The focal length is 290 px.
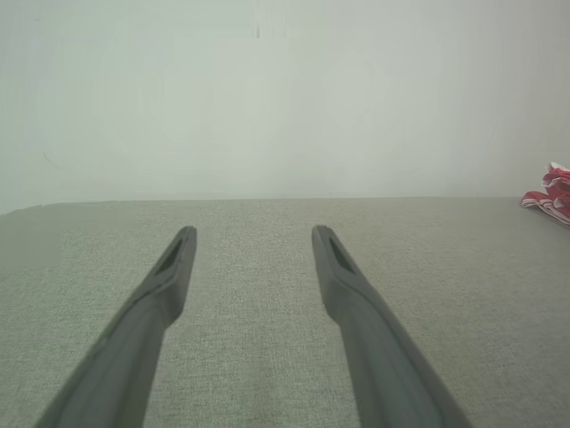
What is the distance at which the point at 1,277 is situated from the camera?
9.92 inches

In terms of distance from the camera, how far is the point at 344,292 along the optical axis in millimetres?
83

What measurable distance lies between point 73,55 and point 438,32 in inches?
26.41

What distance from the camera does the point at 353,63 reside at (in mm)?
570

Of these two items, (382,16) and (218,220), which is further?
(382,16)

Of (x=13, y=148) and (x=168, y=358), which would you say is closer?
(x=168, y=358)

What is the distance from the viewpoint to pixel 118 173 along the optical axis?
22.03 inches

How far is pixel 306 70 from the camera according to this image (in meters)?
0.56

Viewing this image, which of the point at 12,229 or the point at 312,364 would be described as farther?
the point at 12,229

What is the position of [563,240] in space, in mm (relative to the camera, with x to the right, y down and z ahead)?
(380, 36, 414)

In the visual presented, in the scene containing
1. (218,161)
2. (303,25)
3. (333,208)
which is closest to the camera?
(333,208)

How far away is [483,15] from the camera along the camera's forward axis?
570 millimetres

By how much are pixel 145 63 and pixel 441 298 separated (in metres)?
0.57

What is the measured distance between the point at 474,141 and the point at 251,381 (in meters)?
0.73

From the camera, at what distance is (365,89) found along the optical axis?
0.59m

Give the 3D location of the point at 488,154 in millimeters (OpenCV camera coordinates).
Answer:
(473, -138, 716)

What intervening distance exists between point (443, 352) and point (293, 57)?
0.52 meters

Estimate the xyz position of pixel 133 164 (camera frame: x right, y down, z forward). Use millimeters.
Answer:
(-313, -103, 560)

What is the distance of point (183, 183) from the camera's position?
599mm

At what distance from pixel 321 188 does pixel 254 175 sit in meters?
0.16

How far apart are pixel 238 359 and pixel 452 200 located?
465 mm

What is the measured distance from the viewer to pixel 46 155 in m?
0.51

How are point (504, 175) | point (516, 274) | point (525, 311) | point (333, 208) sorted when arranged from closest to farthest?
point (525, 311) < point (516, 274) < point (333, 208) < point (504, 175)
